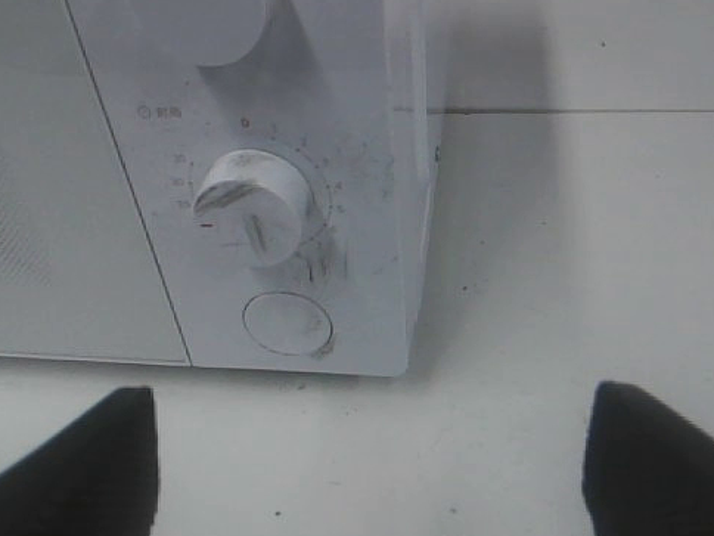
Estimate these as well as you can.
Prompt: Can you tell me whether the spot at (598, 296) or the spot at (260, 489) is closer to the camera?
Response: spot at (260, 489)

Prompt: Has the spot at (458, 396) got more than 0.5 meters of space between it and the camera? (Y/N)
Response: N

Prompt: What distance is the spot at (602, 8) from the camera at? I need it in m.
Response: 0.61

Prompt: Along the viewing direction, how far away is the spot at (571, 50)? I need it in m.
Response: 0.55

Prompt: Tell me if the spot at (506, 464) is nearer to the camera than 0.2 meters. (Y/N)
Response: N

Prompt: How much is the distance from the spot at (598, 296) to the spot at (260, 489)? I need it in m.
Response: 0.18

